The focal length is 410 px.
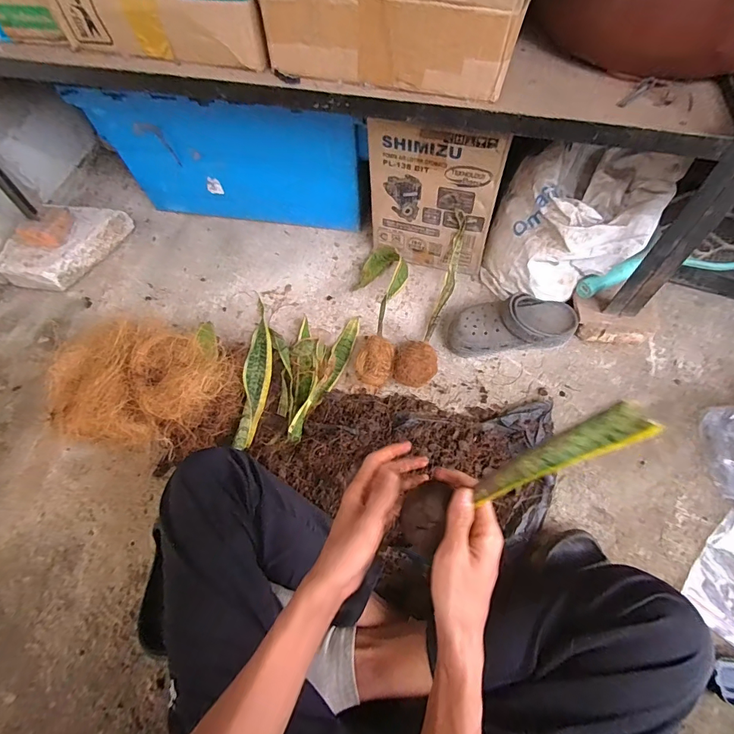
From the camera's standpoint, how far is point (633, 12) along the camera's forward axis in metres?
0.54

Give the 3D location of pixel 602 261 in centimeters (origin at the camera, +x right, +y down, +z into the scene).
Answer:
(42.0, -18.8, 73.5)

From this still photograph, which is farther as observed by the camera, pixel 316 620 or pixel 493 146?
pixel 493 146

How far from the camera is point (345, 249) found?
0.97 meters

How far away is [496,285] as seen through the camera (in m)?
0.86

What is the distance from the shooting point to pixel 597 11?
0.56 meters

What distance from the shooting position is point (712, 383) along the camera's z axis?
760mm

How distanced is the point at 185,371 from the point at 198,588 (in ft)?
1.16

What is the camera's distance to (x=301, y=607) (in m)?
0.37

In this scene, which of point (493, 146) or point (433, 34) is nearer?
point (433, 34)

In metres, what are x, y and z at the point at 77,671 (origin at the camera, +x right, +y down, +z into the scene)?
(-0.441, 0.463, 0.628)

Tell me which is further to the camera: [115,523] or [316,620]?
[115,523]

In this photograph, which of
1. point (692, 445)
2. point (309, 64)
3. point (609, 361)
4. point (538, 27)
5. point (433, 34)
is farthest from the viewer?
point (609, 361)

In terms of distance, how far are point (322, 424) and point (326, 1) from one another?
594mm

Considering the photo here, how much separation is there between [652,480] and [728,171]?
0.46 meters

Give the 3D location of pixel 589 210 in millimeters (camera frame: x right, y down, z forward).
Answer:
(379, -267, 704)

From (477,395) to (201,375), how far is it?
50.3 cm

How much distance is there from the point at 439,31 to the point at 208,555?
71.7cm

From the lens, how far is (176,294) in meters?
0.95

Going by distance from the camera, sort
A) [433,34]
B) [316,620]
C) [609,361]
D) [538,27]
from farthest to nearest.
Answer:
[609,361] > [538,27] > [433,34] > [316,620]

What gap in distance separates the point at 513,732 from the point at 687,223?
67.6 centimetres

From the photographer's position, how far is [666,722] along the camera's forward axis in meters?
0.39

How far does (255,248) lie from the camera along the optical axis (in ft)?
3.23
